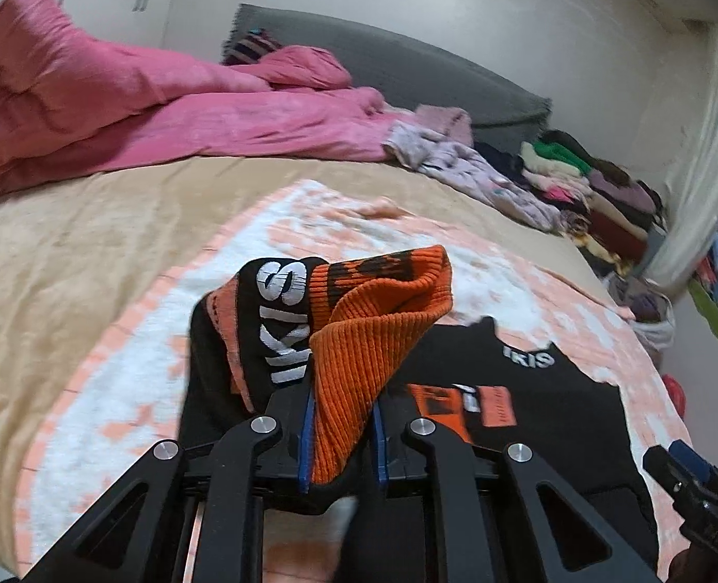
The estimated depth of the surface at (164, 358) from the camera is 219 mm.
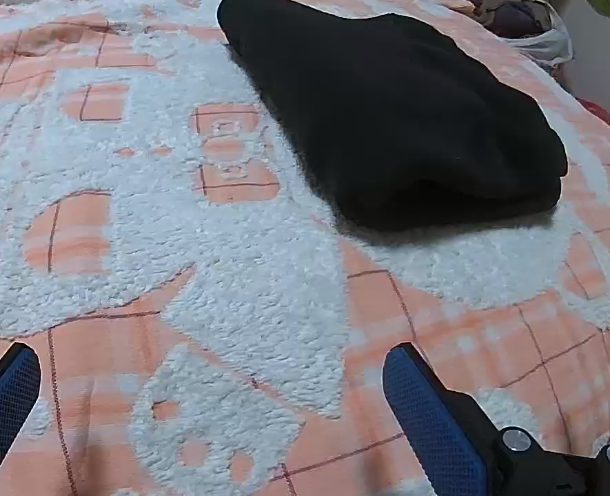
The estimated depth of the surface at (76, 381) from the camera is 139 mm.
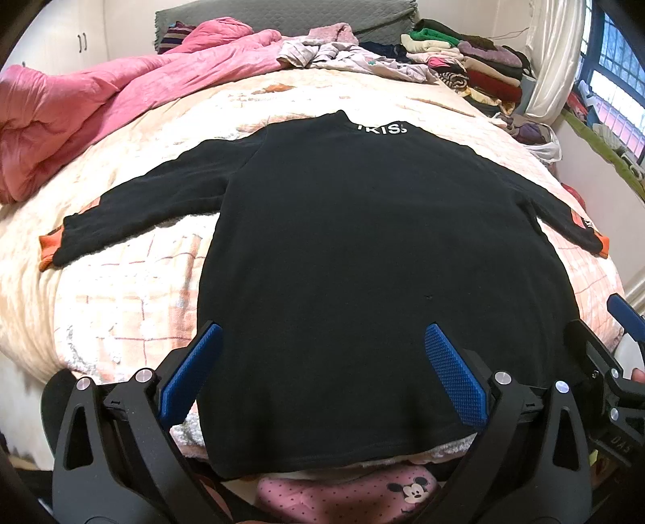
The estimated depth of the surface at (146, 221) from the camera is 212 mm.
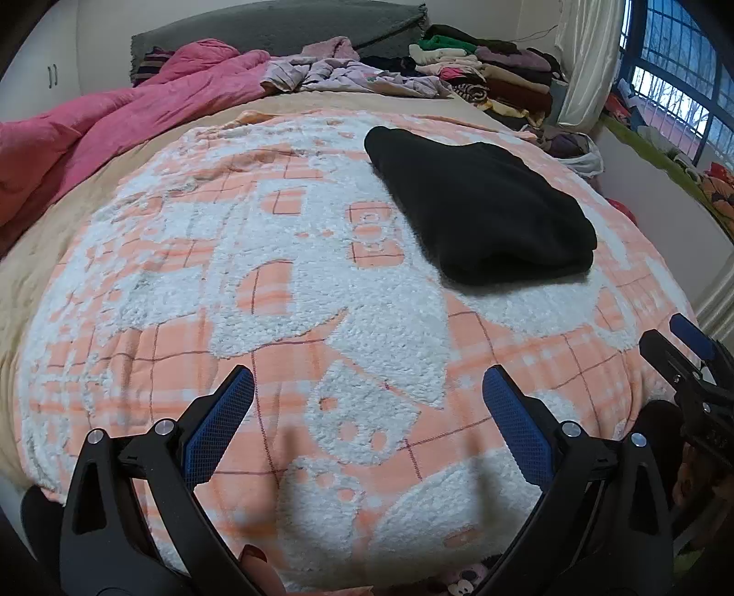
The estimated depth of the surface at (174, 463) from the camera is 50 mm.
